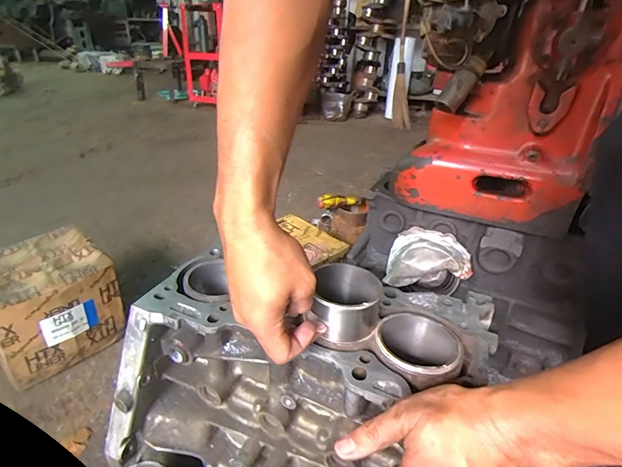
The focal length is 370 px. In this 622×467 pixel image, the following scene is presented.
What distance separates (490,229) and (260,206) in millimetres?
511

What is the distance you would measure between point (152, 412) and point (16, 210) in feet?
3.735

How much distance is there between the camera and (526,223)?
24.55 inches

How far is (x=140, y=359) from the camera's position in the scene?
0.400 meters

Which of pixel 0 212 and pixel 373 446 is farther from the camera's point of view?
pixel 0 212

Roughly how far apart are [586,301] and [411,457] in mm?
238

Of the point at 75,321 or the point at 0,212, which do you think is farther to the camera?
the point at 0,212

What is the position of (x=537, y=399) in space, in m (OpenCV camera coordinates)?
(0.138, 0.102, 0.240)

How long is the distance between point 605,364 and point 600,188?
21.0 cm

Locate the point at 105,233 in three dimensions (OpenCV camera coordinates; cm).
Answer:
(-63.0, 0.1, 107.4)

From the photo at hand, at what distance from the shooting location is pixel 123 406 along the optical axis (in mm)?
399

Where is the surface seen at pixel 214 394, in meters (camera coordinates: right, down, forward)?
(-0.115, 0.190, 0.427)

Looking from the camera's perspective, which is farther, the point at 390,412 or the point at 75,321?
the point at 75,321

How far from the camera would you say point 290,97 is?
291 millimetres

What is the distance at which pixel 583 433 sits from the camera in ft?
0.725

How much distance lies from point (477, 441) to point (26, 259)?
29.86 inches

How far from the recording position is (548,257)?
0.643m

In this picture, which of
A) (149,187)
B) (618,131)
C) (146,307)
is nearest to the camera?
(618,131)

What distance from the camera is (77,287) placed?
1.965 ft

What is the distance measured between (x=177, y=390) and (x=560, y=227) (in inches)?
23.97

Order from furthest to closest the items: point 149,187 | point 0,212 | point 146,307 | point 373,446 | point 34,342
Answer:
1. point 149,187
2. point 0,212
3. point 34,342
4. point 146,307
5. point 373,446

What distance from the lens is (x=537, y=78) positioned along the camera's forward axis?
0.564 m

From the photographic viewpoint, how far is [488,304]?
1.470 ft
